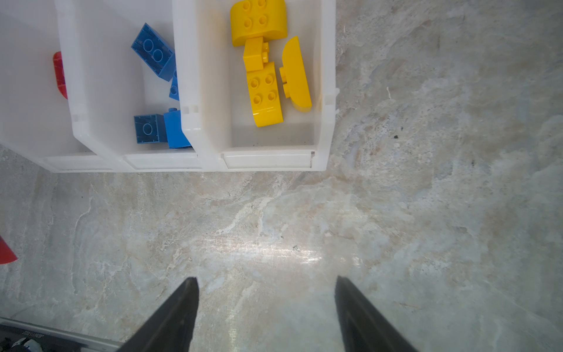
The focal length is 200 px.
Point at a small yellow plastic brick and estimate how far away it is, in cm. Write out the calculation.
Location: (259, 17)
Edge pixels: (231, 24), (286, 19)
Size in the image = sqrt((286 - 231)^2 + (24 - 19)^2) = 55 px
Actual size: about 6.0 cm
Depth = focal length * actual size / size in the image = 200 * 6.0 / 55 = 21.8 cm
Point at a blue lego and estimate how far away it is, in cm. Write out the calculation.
Location: (149, 45)
Edge pixels: (146, 62), (166, 43)
Size in the image = sqrt((166 - 146)^2 + (62 - 43)^2) = 28 px
Actual size: about 3.3 cm
Depth = focal length * actual size / size in the image = 200 * 3.3 / 28 = 23.6 cm
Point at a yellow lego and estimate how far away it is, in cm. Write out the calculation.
Location: (257, 49)
Edge pixels: (254, 38), (258, 69)
Size in the image = sqrt((258 - 254)^2 + (69 - 38)^2) = 31 px
Actual size: about 3.3 cm
Depth = focal length * actual size / size in the image = 200 * 3.3 / 31 = 21.3 cm
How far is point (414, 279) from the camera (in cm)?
22.9
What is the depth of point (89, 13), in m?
0.201
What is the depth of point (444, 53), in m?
0.197
